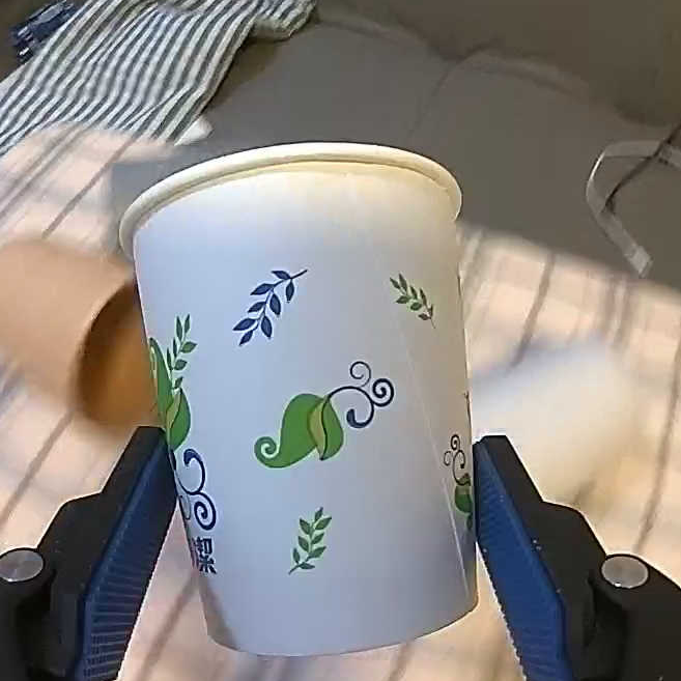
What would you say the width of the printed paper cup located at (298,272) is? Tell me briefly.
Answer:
In reality, the printed paper cup located at (298,272) is 2.0 in wide.
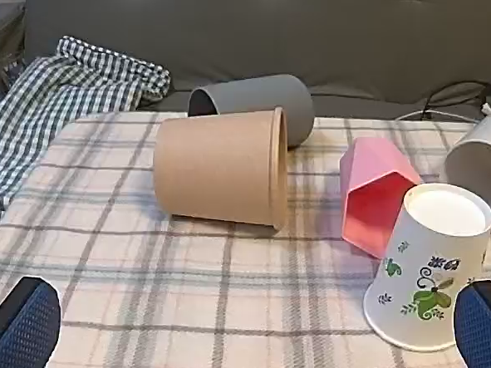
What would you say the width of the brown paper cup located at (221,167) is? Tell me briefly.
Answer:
In reality, the brown paper cup located at (221,167) is 3.6 in wide.
